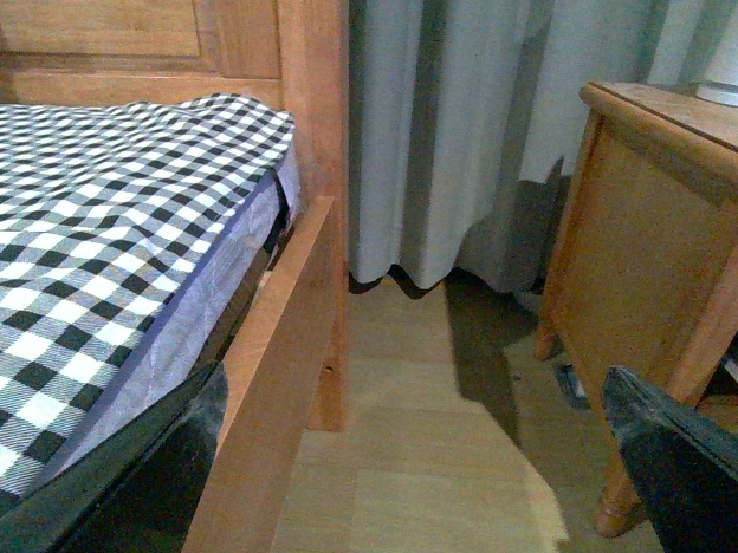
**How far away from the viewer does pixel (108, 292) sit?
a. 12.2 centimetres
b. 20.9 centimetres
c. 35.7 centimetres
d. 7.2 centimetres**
b.

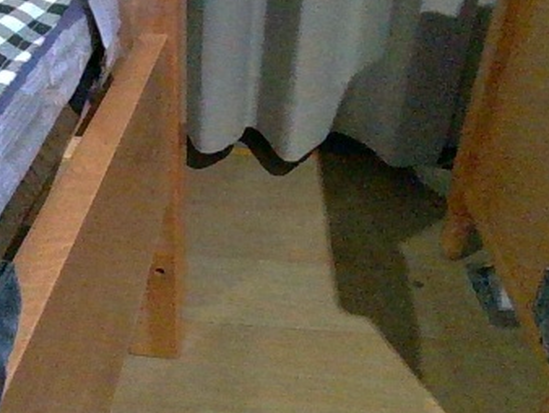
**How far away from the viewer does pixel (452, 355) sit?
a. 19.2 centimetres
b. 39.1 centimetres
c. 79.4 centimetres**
c.

